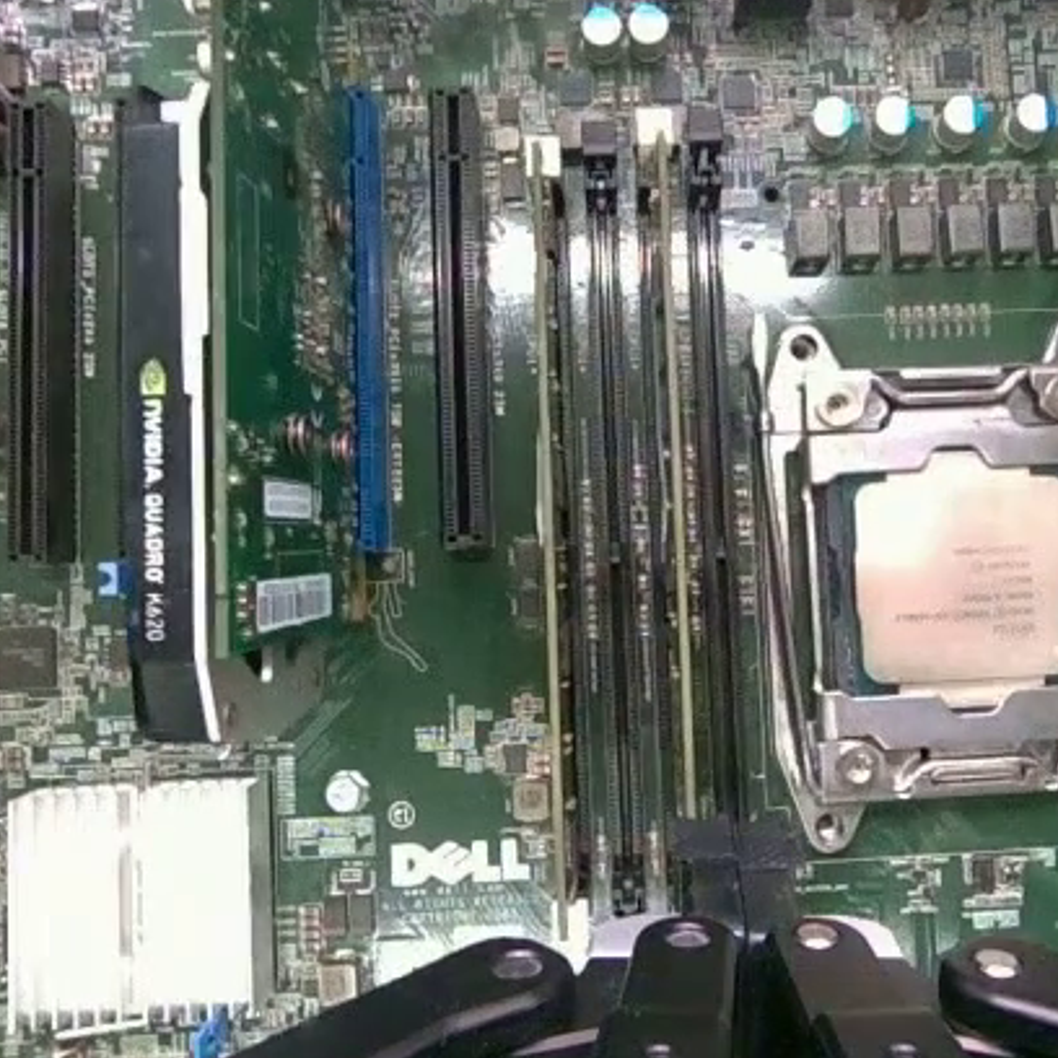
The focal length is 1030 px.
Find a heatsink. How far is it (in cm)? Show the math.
Position in the image: (138, 885)
Edge pixels: (9, 911), (270, 897)
Size in the image = sqrt((270 - 9)**2 + (911 - 897)**2) = 261 px
Actual size ~ 4.5 cm
Depth = focal length * actual size / size in the image = 1030 * 4.5 / 261 = 17.8 cm
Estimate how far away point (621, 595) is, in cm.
20.0
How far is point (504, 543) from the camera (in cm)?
20.2
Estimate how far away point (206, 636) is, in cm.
13.2
